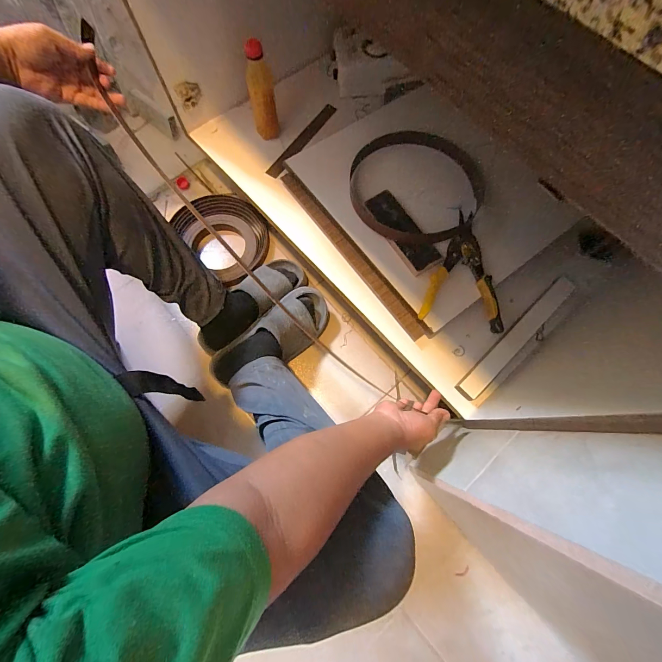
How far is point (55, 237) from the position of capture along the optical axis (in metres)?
0.364

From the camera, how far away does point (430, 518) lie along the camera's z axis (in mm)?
633

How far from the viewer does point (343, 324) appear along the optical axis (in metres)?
0.740

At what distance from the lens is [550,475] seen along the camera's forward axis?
0.296 meters

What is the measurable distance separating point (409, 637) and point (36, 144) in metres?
0.927

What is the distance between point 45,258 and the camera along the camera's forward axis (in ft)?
1.177

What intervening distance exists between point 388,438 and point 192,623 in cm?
28.9

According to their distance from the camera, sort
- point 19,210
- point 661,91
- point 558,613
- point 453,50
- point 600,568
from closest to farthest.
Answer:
point 600,568
point 19,210
point 661,91
point 558,613
point 453,50

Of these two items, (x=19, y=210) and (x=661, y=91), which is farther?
(x=661, y=91)

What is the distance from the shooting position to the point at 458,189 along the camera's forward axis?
62.4 centimetres

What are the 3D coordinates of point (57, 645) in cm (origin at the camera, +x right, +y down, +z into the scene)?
(-11.5, 13.2, 13.1)

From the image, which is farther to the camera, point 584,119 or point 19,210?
point 584,119

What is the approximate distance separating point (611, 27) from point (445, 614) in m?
0.806

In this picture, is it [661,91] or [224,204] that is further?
[224,204]

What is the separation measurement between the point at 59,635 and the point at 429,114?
841mm

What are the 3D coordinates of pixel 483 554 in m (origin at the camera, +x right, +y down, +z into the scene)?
(0.300, 0.437, 0.612)

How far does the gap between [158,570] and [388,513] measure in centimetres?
27.0

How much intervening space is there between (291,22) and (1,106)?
0.578 meters

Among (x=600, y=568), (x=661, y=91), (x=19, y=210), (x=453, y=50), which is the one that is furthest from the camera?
(x=453, y=50)

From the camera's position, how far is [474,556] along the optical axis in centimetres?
61.7

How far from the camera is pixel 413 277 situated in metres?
0.567

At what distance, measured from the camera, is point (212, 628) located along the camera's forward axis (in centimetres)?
17.0

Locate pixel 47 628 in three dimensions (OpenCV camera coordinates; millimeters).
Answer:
(-123, 129, 135)
